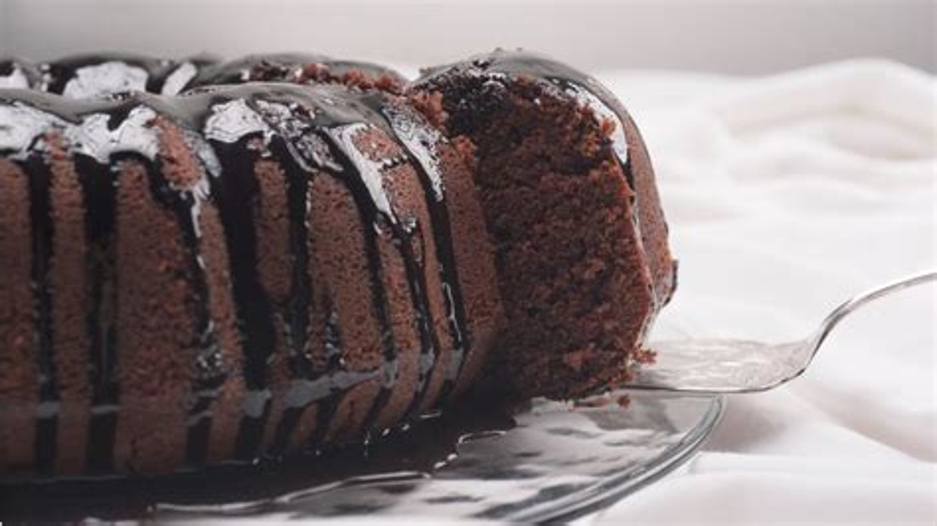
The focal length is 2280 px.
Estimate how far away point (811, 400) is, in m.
0.618
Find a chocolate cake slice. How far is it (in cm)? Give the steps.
Pixel: (560, 218)
Edges: (509, 52), (607, 384)
Apparent size = √((607 − 509)² + (384 − 52)²) = 346 px
Actual size ≈ 8.5 cm
Distance from the camera = focal length × actual size ÷ apparent size = 2280 × 8.5 ÷ 346 = 56.0 cm
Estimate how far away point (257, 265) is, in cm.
49.9
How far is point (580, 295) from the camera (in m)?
0.559
